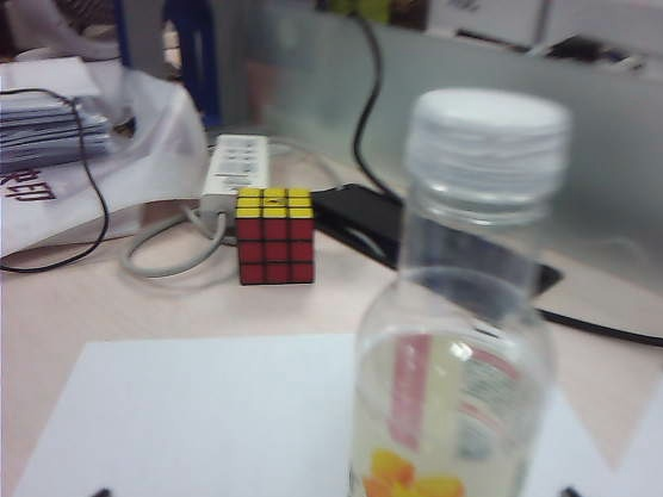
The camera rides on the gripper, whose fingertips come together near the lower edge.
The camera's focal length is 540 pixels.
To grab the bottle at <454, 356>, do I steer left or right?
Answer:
Right
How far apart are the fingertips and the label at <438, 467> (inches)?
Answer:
2.7 in
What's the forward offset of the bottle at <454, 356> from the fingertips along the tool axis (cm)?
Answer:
5.7 cm
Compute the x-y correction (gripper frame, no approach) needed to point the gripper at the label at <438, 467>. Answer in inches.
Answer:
Right 0.9 in / down 1.8 in
